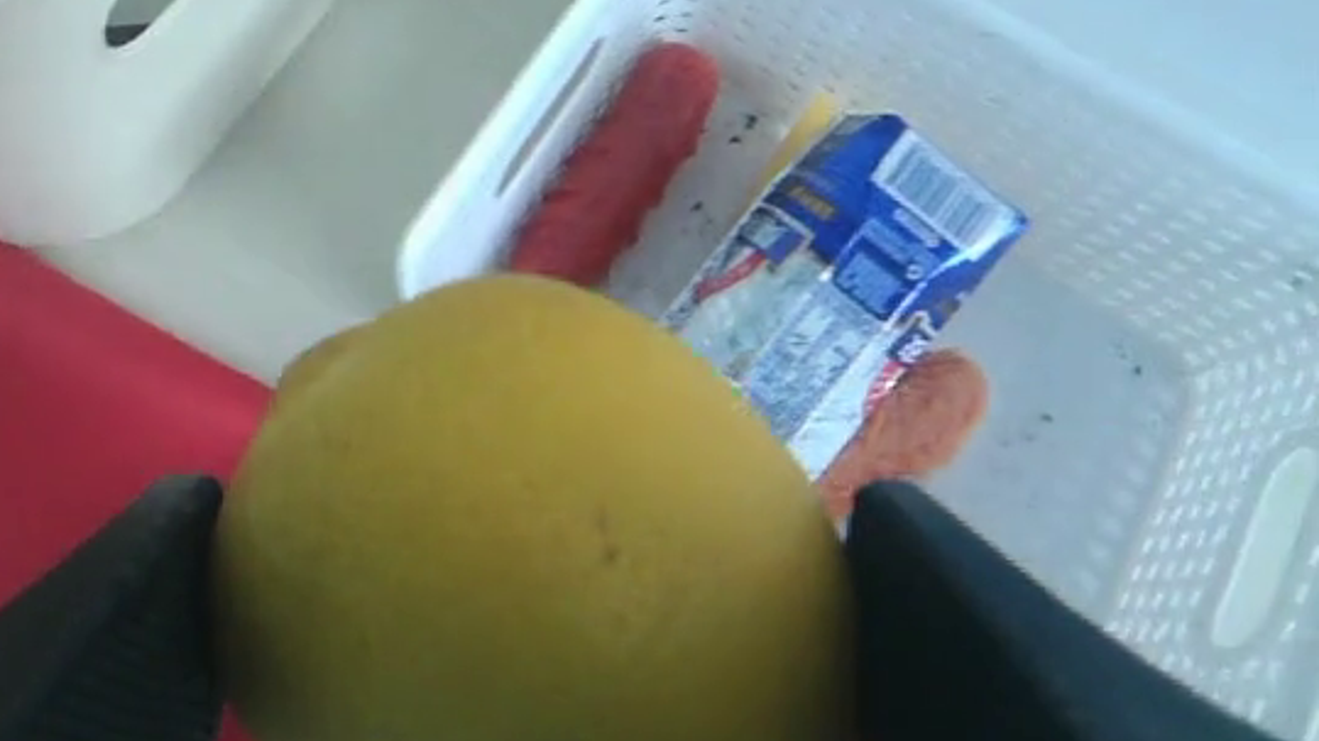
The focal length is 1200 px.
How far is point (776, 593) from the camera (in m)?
0.09
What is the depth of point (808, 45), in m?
0.34
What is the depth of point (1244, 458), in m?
0.32
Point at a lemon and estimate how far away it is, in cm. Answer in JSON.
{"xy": [537, 524], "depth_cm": 8.9}
